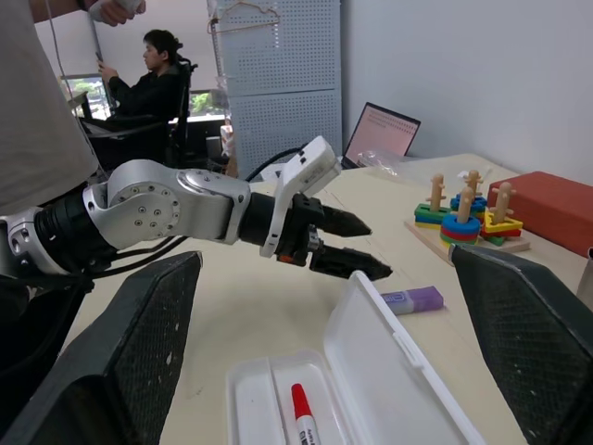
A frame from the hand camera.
The z-distance from the camera to the purple marker near 412,299 is 39.2 centimetres.
The distance from the purple marker near 412,299 to the spot at 423,307 is 1.5 centimetres.
The spot at 423,307 appears at a camera distance of 39.2 centimetres.
The spot at 490,162 appears at a camera distance of 81.7 centimetres.
